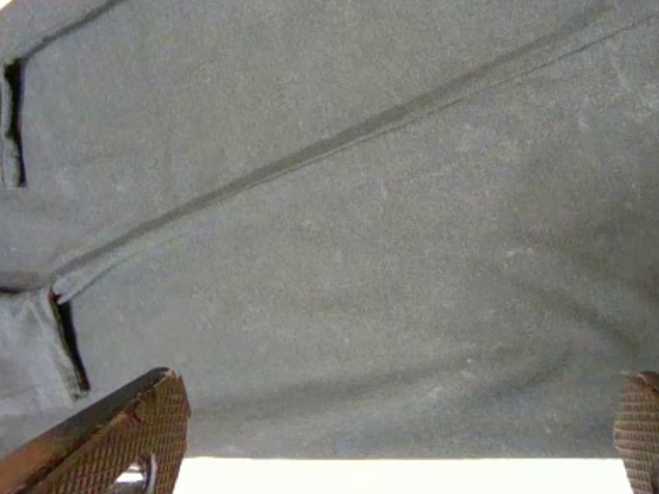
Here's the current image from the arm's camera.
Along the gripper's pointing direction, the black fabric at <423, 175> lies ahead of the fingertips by 148 mm.
